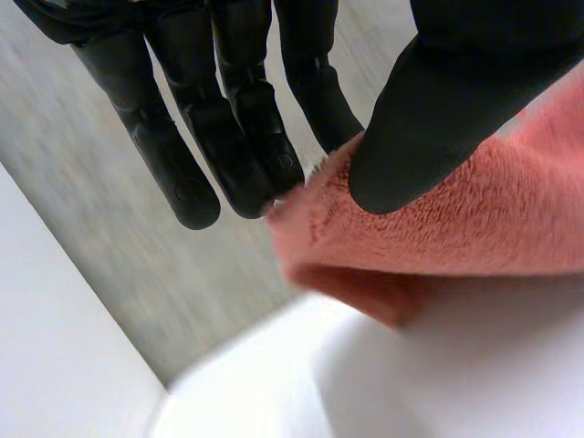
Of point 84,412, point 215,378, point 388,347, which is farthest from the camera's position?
point 215,378

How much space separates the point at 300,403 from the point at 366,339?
0.313 feet

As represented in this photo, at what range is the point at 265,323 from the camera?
0.60 metres

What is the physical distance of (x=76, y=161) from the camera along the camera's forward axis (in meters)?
0.55

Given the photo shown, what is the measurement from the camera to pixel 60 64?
1.766 feet

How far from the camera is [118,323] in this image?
58.4 centimetres

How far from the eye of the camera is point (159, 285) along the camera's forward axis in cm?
58.8

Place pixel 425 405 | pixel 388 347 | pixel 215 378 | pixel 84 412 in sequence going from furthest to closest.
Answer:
pixel 215 378, pixel 84 412, pixel 388 347, pixel 425 405

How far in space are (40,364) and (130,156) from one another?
312 millimetres

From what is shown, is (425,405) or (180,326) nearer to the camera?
(425,405)

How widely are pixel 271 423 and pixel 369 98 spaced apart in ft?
1.64

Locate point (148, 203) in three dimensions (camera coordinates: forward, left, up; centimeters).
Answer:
(57.3, 23.2, 3.1)

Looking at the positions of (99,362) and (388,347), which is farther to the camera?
(99,362)

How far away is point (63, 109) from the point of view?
0.55m

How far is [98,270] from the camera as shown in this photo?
575 mm

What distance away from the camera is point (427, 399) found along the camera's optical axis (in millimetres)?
269

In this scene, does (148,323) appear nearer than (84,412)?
No

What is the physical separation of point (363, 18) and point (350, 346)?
51.2 cm

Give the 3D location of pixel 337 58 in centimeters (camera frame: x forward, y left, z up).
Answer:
(58.7, -7.3, 26.9)

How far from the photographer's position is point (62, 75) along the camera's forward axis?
1.772 ft

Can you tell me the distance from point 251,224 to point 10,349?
0.34m

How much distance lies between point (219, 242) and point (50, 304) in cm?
24.6

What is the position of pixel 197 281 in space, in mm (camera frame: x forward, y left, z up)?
(595, 158, -99)
